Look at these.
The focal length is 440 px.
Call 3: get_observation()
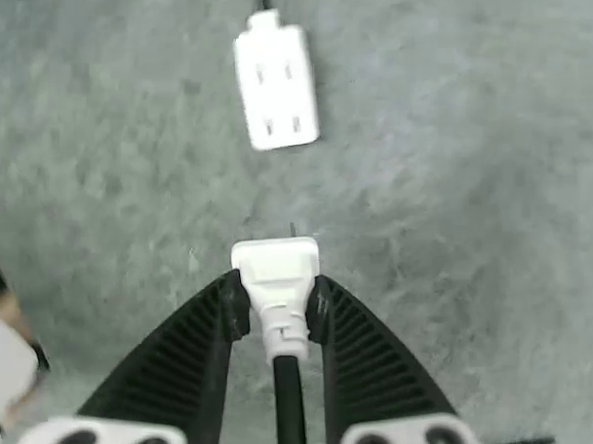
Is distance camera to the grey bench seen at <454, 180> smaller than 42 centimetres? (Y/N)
Y
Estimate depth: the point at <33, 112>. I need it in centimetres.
20
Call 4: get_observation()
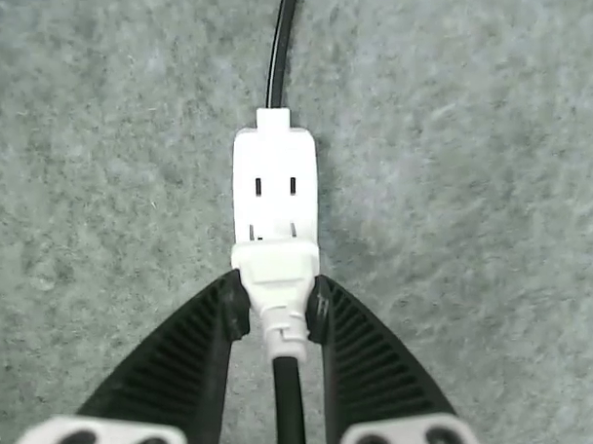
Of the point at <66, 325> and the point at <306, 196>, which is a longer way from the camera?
point at <66, 325>
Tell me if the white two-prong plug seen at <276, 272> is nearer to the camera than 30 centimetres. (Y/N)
Y
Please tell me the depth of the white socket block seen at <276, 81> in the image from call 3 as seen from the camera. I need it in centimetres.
20
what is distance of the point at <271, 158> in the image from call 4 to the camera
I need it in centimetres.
14
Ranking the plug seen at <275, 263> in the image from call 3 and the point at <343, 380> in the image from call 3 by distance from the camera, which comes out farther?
plug seen at <275, 263> in the image from call 3
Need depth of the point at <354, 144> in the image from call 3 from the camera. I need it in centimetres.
23
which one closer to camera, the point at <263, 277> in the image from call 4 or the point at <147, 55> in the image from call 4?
point at <263, 277> in the image from call 4
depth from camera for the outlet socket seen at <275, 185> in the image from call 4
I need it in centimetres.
14
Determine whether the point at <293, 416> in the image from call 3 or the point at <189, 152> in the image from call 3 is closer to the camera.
point at <293, 416> in the image from call 3
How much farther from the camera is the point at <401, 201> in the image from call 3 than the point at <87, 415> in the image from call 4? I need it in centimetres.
17
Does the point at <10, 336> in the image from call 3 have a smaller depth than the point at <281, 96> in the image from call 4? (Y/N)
N
